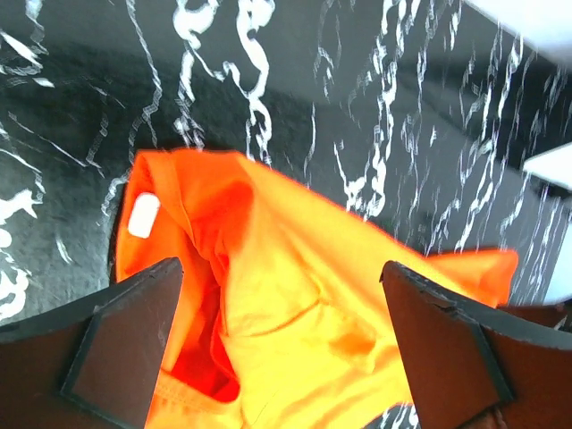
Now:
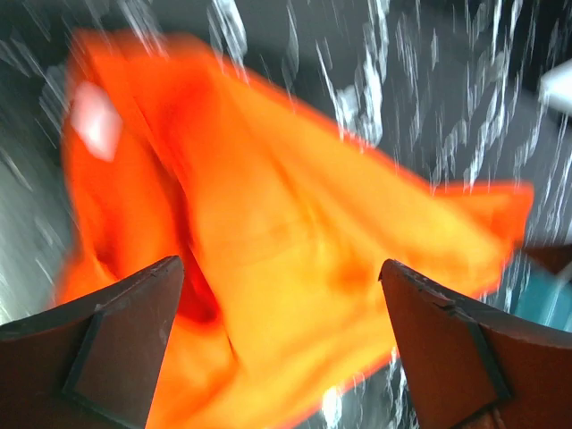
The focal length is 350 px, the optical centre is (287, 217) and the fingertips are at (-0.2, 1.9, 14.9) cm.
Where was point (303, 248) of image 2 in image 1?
[312, 323]
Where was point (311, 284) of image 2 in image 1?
[317, 356]
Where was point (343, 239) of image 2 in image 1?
[347, 312]
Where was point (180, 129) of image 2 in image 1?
[212, 214]
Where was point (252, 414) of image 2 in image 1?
out of view
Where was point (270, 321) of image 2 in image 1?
[277, 387]
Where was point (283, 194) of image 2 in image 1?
[297, 270]
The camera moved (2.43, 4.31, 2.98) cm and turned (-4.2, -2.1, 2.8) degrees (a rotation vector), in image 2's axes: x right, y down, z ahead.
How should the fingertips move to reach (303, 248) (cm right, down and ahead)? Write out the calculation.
Same point in image 1: (312, 323)
Lens distortion: small
Without the rotation = (312, 323) rotated by (4.2, 2.1, -2.8) degrees = (329, 294)
Disparity in y = 294 - 248 = 46 px
Pixels from centre = 294 - 217 = 77 px
Depth = (focal length × move down - pixels from centre × move ahead) / disparity = (350 × 4.31 - 77 × 2.98) / 46 = (1508.5 - 229.46) / 46 = 1279.04 / 46 = 27.8 cm
Right of the camera = (x - centre x) × depth / focal length = (303 - 287) × 27.8 / 350 = 1.3 cm
Down from the camera = (y - centre y) × depth / focal length = (248 - 217) × 27.8 / 350 = 2.5 cm
From the fingertips = (right, down, depth) - fingertips = (1.3, 2.5, 27.8) - (-0.2, 1.9, 14.9) = (1.5, 0.6, 12.9) cm
If I closed now, would that point be between the fingertips? no
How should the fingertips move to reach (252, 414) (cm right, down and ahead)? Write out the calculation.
Same point in image 1: out of view, so can't triangulate
Estimated depth ≈ 30.9 cm
Right of the camera ≈ -3.1 cm
Down from the camera ≈ 17.6 cm
From the fingertips = (right, down, depth) - fingertips = (-3.1, 17.6, 30.9) - (-0.2, 1.9, 14.9) = (-2.9, 15.7, 16.0) cm
If I closed now, would that point be between the fingertips? no
